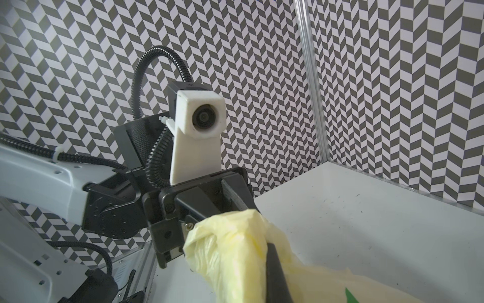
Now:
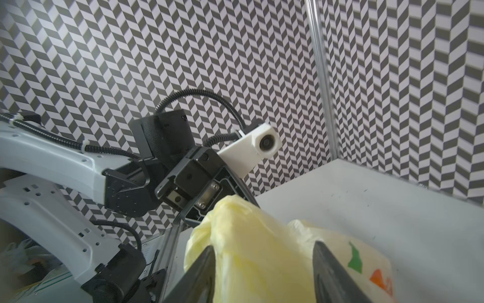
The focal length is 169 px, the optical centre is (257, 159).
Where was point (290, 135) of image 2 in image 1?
[280, 138]
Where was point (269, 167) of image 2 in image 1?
[258, 171]
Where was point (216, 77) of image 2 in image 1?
[200, 76]
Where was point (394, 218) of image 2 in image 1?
[388, 225]
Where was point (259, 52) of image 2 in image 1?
[247, 51]
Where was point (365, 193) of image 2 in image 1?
[357, 198]
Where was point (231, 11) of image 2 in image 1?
[216, 5]
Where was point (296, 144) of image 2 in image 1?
[285, 146]
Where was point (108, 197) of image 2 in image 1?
moved
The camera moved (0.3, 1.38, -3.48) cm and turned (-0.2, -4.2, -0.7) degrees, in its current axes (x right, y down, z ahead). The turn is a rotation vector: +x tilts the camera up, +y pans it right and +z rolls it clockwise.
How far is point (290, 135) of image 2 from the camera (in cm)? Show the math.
Same point in image 1: (280, 138)
Lens distortion: small
Corrected for the turn = (280, 138) rotated by (0.2, 4.2, 0.7) degrees = (293, 137)
Parallax in x = 293 − 290 = 3 px, too small to triangulate
Depth by eye ≈ 74.6 cm
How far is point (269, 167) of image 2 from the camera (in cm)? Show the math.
Same point in image 1: (258, 171)
Lens distortion: small
Corrected for the turn = (258, 171) rotated by (0.2, 4.2, 0.7) degrees = (270, 171)
Parallax in y = 171 − 167 = 4 px, too small to triangulate
Depth by eye ≈ 75.2 cm
